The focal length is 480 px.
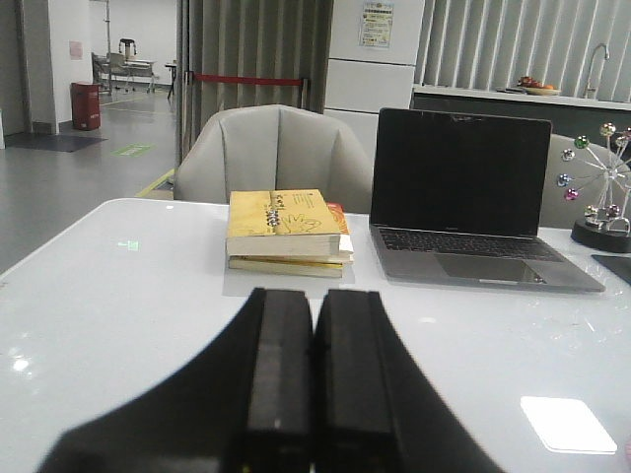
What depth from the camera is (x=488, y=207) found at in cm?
84.3

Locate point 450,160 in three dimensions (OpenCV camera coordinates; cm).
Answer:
(22.8, -9.3, 82.5)

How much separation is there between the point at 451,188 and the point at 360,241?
190 millimetres

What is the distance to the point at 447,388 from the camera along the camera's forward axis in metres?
0.439

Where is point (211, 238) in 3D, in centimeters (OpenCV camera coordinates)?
(-16.1, 3.8, 74.4)

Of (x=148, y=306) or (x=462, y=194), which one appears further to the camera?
(x=462, y=194)

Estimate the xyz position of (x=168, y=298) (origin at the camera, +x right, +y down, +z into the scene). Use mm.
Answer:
(-170, 96, 556)

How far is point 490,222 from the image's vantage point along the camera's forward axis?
848 millimetres

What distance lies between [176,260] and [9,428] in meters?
0.320

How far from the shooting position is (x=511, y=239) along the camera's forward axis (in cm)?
82.5

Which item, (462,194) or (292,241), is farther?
(462,194)

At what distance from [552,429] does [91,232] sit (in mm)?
641

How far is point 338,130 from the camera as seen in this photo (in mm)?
1203

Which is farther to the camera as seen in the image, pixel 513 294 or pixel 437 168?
pixel 437 168

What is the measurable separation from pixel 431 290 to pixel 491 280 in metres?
0.090

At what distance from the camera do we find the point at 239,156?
1.143 metres

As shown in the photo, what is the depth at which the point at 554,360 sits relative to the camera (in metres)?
0.499

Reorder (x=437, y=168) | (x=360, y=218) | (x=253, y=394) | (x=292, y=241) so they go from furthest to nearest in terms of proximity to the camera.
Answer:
1. (x=360, y=218)
2. (x=437, y=168)
3. (x=292, y=241)
4. (x=253, y=394)

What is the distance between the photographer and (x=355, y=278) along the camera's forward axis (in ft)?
2.126

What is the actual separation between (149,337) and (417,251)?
1.355 ft

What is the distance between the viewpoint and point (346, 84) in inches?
122.24

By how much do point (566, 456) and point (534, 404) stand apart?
6.0cm

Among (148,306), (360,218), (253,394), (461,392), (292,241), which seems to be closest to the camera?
(253,394)
